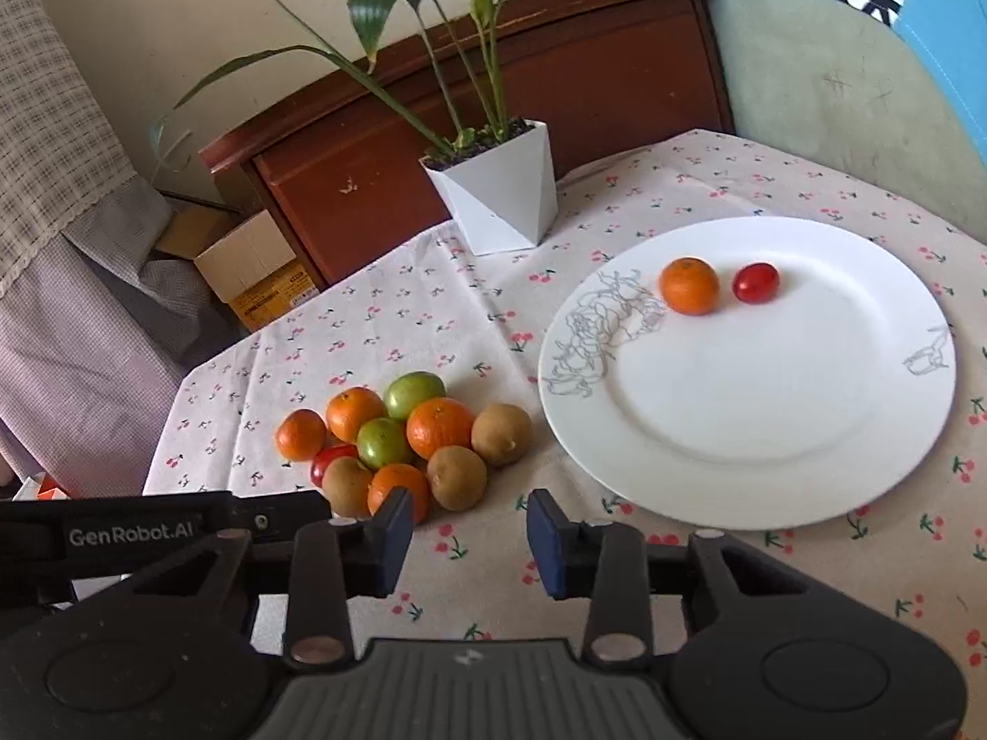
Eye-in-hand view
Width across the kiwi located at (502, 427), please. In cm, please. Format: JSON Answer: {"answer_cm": 2.8}
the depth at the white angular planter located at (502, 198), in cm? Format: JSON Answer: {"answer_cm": 35.3}
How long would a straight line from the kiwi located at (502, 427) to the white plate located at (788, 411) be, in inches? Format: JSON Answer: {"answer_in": 4.9}
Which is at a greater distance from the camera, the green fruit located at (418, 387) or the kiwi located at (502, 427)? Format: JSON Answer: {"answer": "green fruit"}
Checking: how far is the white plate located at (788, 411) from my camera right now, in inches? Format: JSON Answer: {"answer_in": 7.1}
